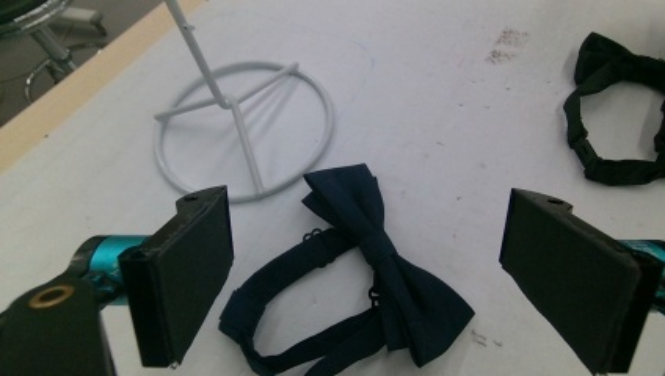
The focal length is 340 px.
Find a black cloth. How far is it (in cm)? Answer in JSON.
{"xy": [416, 317], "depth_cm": 16.6}
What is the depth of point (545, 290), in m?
0.082
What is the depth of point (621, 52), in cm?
25.2
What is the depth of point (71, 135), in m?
0.269
